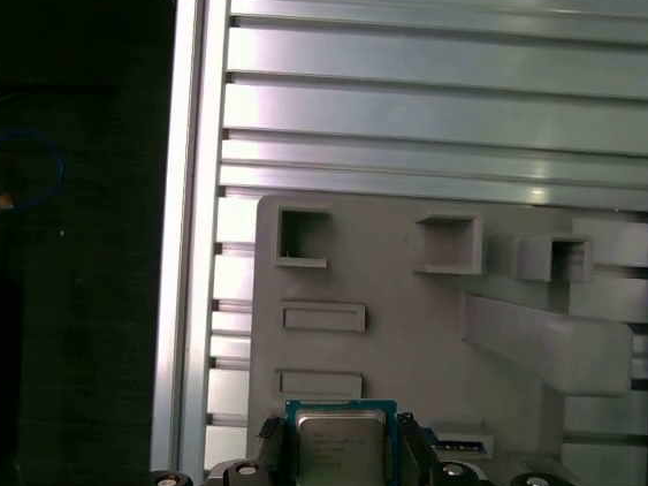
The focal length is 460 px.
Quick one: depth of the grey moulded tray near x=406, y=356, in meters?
0.311 m or so.

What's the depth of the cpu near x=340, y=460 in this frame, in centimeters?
I'd say 14.7 cm.

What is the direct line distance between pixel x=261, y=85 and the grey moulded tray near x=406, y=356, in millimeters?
It's about 214 mm.

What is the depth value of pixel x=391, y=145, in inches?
I'd say 12.7 in.

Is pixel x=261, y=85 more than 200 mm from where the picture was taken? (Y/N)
Y

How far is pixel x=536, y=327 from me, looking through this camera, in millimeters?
Its depth is about 205 mm.

